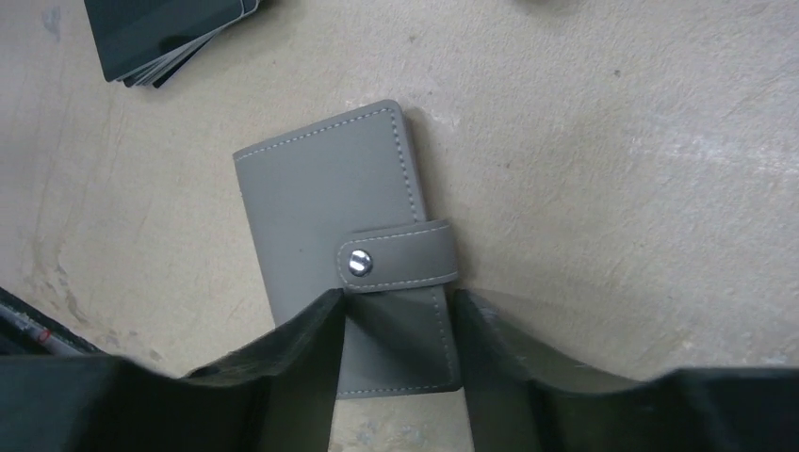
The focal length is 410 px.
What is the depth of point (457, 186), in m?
0.15
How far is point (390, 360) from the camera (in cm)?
15.1
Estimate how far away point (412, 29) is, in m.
0.14
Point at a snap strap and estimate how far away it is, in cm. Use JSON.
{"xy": [405, 255], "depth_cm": 13.9}
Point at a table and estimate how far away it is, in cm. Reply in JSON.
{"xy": [613, 141], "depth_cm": 12.5}
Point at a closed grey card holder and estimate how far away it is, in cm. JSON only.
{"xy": [321, 208], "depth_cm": 15.1}
